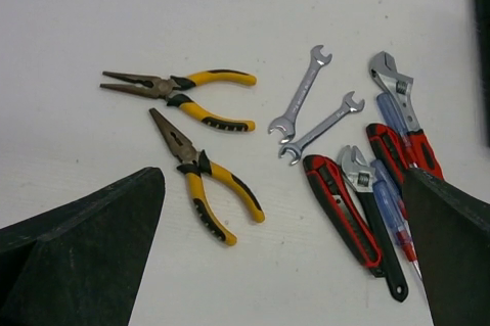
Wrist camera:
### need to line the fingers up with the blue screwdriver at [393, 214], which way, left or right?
Right.

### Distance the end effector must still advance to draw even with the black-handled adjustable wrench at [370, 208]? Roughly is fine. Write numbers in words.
Six inches.

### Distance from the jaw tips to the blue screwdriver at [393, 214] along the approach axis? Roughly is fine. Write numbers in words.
Six inches.

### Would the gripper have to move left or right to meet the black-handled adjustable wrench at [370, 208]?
Right.

